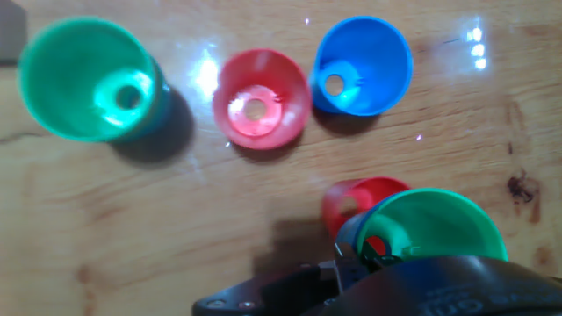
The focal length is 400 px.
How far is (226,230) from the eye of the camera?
15.40 inches

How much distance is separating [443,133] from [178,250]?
0.964 feet

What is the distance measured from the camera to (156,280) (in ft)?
1.261

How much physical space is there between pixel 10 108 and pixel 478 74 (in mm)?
458

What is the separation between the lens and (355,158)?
0.405 m

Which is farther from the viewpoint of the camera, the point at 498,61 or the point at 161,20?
the point at 498,61

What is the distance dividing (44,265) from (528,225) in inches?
19.33

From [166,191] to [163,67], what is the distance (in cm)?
11.9

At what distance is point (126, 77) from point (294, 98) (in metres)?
0.141

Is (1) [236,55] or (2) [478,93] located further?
(2) [478,93]

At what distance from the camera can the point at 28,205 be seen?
36.8 cm

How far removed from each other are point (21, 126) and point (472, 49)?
1.470 feet

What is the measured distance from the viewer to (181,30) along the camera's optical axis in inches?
14.96

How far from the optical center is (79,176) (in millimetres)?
373

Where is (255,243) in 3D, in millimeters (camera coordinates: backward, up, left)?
(-395, -84, 30)

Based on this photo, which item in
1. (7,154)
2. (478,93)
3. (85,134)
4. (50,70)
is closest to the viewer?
(50,70)

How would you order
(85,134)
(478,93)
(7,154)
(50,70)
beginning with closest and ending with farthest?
1. (50,70)
2. (85,134)
3. (7,154)
4. (478,93)

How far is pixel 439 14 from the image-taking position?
410 mm

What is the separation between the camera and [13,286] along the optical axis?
1.208 feet

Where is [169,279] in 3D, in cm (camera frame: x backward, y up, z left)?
(-38.6, -11.6, 11.3)

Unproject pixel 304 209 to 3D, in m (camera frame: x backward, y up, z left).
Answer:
(-0.400, -0.050, -0.018)

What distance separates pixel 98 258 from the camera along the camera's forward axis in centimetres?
37.7

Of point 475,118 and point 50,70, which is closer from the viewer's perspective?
point 50,70
